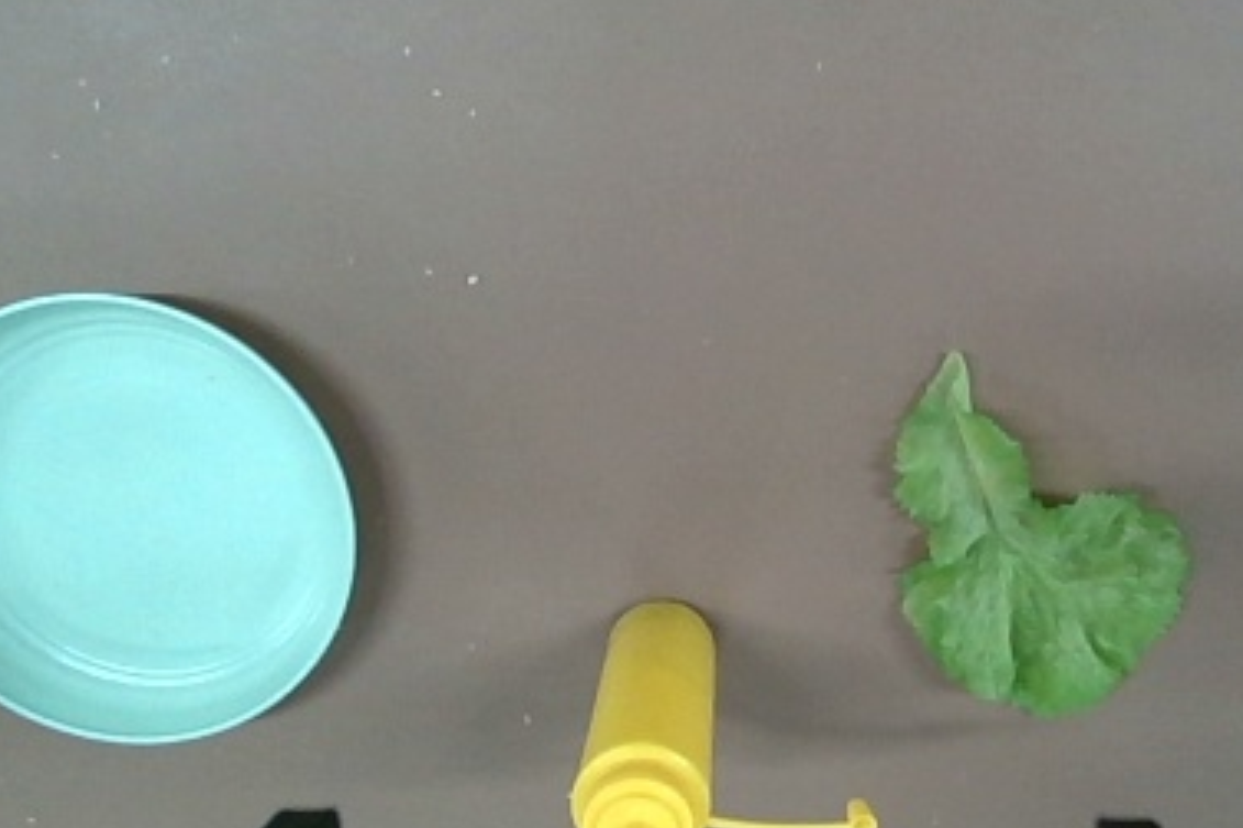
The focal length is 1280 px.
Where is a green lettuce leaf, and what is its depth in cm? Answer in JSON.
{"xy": [1033, 565], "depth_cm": 55.4}
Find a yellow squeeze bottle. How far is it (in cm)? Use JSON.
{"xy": [647, 737], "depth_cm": 45.2}
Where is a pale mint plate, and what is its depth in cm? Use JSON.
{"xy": [117, 516], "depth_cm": 55.1}
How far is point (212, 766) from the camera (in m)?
0.58
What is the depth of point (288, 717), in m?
0.58
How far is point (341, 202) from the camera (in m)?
0.53
